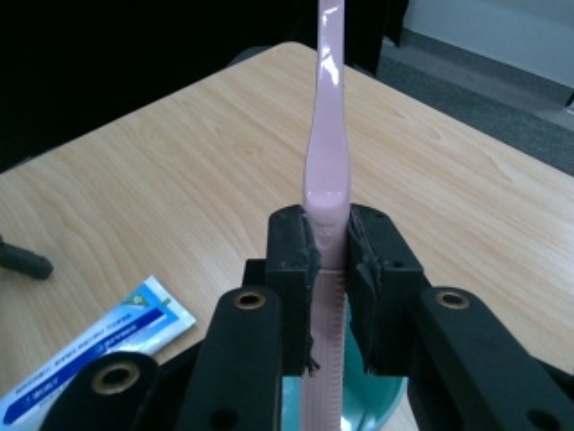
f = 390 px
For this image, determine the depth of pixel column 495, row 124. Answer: 134.6 cm.
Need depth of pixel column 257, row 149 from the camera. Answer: 42.2 cm.
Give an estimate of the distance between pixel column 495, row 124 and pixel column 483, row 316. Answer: 149.6 cm.
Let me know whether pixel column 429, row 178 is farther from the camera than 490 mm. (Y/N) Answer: N.
